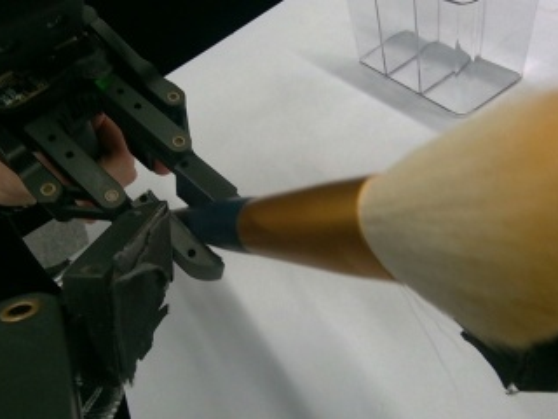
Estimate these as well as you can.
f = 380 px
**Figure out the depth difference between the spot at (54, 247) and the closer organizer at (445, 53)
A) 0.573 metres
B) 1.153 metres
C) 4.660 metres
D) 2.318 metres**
B

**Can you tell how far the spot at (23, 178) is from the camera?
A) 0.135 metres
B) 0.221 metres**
A

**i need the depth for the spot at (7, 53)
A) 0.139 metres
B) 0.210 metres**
A

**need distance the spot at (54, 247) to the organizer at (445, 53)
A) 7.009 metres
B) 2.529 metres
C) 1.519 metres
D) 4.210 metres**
C

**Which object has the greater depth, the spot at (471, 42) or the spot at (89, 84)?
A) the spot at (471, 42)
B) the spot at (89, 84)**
A

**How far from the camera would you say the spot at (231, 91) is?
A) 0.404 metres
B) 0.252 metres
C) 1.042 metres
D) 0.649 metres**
A

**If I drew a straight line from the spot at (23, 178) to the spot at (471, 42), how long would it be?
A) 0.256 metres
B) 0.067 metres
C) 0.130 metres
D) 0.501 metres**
A

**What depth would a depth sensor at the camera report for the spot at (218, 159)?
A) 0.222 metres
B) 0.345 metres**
B

